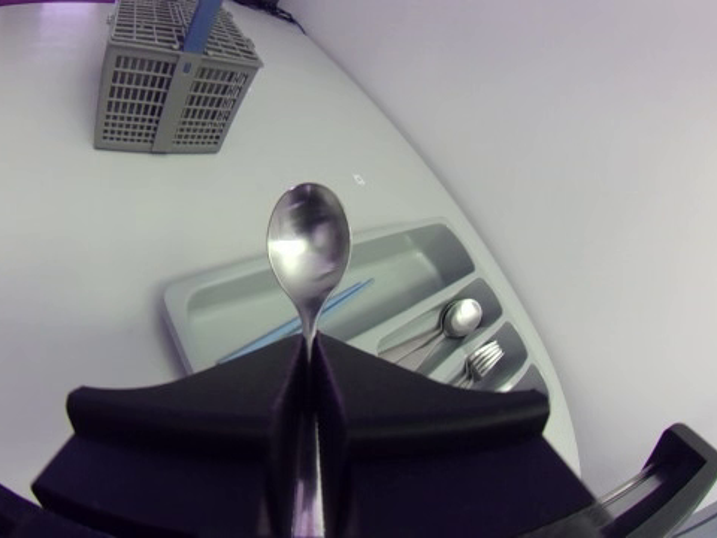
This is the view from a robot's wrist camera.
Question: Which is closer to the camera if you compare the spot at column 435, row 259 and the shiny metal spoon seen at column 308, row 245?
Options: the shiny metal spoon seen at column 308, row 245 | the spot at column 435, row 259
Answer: the shiny metal spoon seen at column 308, row 245

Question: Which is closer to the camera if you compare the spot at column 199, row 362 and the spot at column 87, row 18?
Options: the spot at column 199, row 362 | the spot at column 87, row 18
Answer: the spot at column 199, row 362

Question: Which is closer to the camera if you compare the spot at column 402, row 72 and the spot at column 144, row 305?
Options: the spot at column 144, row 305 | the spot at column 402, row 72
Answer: the spot at column 144, row 305

